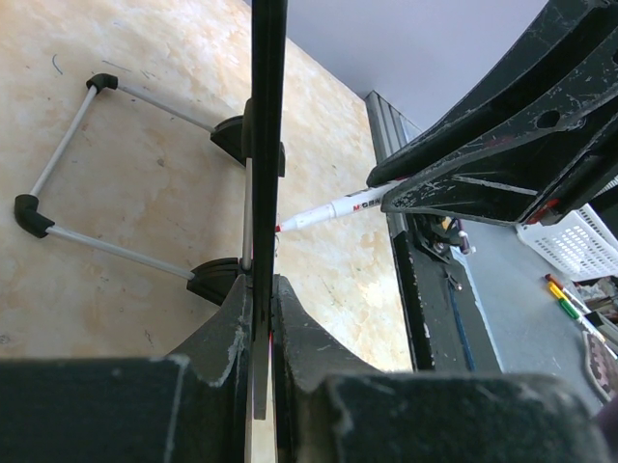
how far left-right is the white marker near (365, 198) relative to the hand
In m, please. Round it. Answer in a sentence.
I'd say 0.05 metres to the right.

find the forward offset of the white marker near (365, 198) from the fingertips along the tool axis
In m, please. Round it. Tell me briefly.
0.07 metres forward.

